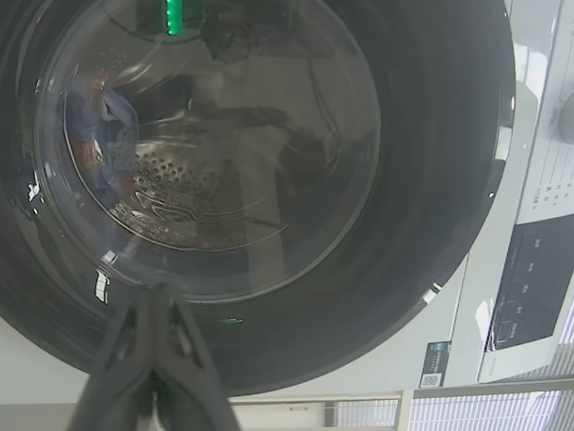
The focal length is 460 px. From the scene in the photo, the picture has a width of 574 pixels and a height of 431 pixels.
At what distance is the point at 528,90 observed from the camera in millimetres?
411

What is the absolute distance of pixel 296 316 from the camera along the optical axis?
1.436ft

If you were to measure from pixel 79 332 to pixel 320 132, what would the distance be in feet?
0.933

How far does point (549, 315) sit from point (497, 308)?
0.062 metres

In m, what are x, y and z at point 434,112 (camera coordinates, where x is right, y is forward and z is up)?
(0.106, 0.374, 0.076)

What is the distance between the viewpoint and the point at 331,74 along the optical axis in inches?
15.14

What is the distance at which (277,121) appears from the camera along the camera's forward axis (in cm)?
40.2

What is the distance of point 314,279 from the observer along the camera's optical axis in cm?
43.3

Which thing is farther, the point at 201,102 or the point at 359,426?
the point at 359,426

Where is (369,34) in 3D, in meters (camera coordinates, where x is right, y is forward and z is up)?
(0.060, 0.365, 0.135)

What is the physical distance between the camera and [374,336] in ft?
1.426

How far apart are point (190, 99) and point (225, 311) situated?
20.0cm

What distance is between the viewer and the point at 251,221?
430mm

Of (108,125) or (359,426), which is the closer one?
(108,125)

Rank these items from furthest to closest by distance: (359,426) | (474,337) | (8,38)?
(359,426), (474,337), (8,38)

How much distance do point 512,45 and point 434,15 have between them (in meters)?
0.062

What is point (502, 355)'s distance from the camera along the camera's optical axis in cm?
54.2

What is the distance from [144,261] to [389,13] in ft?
0.976

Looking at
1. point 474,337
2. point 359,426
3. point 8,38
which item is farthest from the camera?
point 359,426

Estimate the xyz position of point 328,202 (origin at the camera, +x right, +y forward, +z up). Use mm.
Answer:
(34, 417, 11)

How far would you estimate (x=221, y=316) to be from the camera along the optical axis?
43.6cm

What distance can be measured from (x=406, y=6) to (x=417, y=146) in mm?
103

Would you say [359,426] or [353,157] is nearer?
[353,157]
